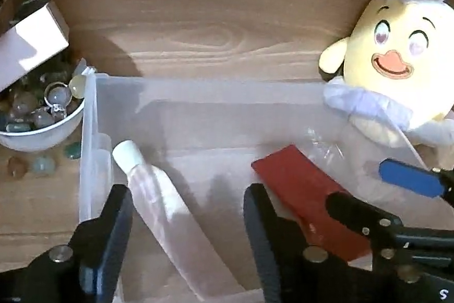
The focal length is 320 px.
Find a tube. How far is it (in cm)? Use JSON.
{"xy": [169, 208], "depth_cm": 21.8}
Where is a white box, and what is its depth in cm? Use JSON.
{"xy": [18, 49], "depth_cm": 19.3}
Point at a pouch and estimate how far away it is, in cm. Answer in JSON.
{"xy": [310, 208], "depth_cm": 23.5}
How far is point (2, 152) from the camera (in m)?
0.243
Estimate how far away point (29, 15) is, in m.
0.188
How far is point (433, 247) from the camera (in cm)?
12.0
